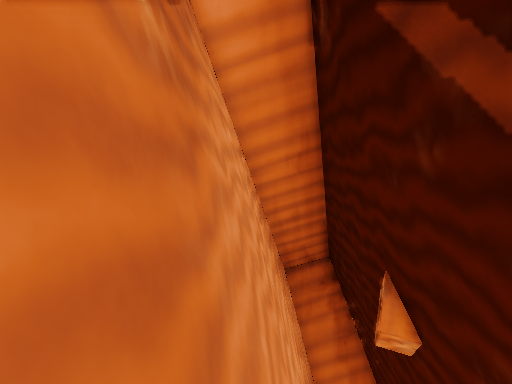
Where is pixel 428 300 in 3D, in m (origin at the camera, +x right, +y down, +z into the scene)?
(0.190, 0.120, 0.343)

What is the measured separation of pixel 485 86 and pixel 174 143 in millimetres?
175

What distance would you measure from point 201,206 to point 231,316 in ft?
0.19

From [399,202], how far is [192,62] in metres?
0.26

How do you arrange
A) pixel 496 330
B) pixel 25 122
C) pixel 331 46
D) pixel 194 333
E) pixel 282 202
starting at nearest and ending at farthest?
pixel 25 122 < pixel 194 333 < pixel 496 330 < pixel 331 46 < pixel 282 202

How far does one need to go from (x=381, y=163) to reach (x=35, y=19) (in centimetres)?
35.7

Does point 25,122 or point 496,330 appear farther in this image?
point 496,330

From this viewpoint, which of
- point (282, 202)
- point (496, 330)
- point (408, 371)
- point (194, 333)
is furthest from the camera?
point (282, 202)

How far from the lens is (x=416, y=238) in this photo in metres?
0.33

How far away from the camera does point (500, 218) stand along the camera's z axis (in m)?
0.19

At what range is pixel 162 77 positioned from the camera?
16.0cm

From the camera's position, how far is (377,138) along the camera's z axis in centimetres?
35.6

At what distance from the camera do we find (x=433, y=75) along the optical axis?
22.0cm

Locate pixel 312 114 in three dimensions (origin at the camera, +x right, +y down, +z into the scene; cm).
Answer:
(11.2, -15.4, 61.8)

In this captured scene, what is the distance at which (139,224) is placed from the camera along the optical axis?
0.09 meters

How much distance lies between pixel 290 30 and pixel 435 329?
1.486 feet

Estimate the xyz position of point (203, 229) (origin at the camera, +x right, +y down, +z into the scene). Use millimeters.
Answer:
(-26, 19, 154)

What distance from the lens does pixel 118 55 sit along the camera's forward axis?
107mm

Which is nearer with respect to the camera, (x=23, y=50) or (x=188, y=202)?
(x=23, y=50)

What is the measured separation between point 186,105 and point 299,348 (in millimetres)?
631

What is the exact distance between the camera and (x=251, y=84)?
544mm

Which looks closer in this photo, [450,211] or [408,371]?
[450,211]

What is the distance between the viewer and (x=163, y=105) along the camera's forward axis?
0.480ft
